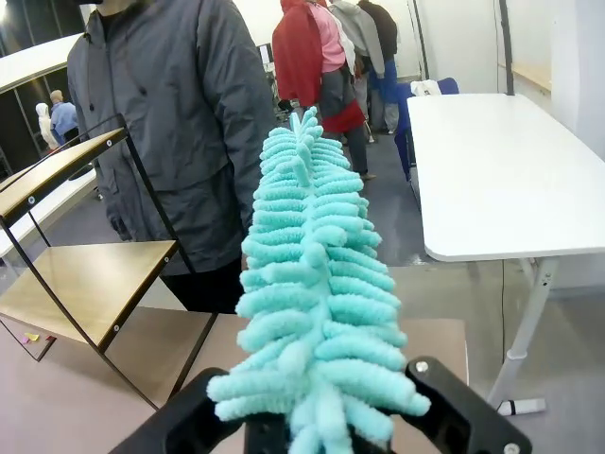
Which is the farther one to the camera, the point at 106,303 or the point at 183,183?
the point at 183,183

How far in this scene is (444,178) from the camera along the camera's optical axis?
0.768 meters

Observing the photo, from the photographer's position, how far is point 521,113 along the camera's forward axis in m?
1.052

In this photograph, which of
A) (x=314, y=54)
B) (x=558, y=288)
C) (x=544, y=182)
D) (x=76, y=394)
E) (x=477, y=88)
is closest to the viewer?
(x=76, y=394)

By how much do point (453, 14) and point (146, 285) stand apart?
345.4 cm

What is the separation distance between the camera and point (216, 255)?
71.4 cm

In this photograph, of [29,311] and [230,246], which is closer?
[29,311]

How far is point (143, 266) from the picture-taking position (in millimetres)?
439

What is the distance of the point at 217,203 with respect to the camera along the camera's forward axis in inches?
26.39

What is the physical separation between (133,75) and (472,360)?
1.433 metres

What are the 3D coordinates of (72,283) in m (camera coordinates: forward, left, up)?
(0.450, 0.367, -0.076)

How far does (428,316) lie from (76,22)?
24.358 feet

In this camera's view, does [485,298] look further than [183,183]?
Yes

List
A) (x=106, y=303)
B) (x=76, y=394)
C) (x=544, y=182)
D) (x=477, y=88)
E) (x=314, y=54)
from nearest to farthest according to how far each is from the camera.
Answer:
(x=106, y=303)
(x=76, y=394)
(x=544, y=182)
(x=314, y=54)
(x=477, y=88)

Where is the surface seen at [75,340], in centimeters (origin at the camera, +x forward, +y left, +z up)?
(33.9, 28.1, -13.0)

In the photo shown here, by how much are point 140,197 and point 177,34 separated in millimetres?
335

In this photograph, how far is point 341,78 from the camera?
6.589 feet

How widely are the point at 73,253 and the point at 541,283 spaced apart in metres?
0.960

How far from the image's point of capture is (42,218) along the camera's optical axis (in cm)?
141.7

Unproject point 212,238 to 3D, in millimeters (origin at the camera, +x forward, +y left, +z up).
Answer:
(694, 190, -7)

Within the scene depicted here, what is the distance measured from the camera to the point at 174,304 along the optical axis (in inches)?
79.96

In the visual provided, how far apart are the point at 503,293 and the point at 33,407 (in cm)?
175.9

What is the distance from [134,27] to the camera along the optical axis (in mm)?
493
